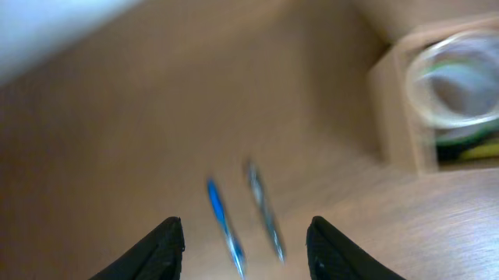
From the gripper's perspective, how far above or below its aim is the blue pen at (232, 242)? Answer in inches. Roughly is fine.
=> down 8
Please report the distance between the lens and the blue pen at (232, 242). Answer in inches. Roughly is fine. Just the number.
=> 14
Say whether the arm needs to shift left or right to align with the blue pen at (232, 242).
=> left
